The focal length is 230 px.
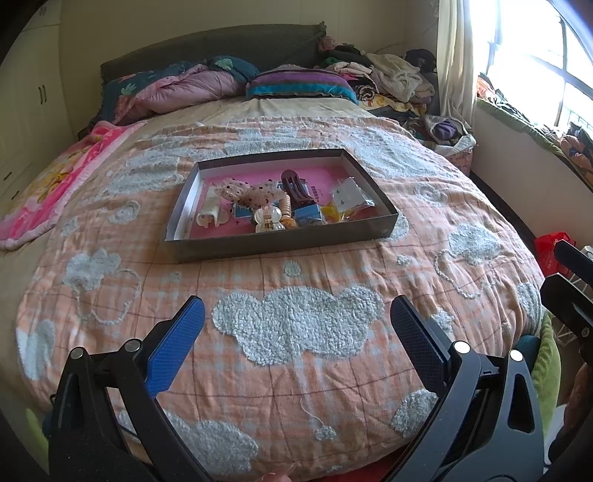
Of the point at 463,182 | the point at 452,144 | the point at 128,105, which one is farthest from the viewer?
the point at 452,144

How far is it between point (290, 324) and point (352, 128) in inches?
26.35

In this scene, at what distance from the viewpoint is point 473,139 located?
111.2cm

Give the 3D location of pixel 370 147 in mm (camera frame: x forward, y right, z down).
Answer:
(564, 203, -242)

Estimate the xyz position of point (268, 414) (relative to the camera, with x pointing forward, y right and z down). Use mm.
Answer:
(158, -25, 160)

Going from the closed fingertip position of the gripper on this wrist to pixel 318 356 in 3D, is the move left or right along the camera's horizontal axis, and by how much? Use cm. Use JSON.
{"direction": "right", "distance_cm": 2.2}

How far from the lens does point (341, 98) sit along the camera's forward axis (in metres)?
1.111

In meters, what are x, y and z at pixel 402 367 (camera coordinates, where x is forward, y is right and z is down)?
(0.183, 0.107, 0.131)

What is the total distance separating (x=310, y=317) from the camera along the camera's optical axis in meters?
0.228

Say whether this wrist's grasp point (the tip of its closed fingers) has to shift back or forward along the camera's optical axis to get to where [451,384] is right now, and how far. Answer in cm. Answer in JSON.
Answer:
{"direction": "back", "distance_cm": 8.3}

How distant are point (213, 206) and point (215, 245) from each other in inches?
2.49

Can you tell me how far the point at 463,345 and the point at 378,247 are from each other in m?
0.233

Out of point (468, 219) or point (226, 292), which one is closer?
point (226, 292)

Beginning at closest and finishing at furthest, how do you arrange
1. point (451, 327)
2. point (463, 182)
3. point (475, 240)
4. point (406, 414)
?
point (406, 414) < point (451, 327) < point (475, 240) < point (463, 182)

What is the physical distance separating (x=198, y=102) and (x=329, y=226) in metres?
1.270

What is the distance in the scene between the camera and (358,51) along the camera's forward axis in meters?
1.463

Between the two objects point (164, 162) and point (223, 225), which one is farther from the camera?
point (164, 162)

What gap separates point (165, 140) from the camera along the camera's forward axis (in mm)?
598

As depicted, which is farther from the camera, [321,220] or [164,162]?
[164,162]

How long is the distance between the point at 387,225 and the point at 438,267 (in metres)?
0.096

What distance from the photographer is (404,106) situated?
4.733 ft

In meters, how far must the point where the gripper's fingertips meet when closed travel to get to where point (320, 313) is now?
0.115

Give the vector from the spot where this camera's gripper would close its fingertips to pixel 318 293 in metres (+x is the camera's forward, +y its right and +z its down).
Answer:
(0.119, 0.026, 0.029)

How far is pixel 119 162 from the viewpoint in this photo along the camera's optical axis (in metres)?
0.529

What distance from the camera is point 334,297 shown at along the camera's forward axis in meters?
0.246

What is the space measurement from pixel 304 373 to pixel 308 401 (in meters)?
0.029

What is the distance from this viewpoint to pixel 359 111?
2.938ft
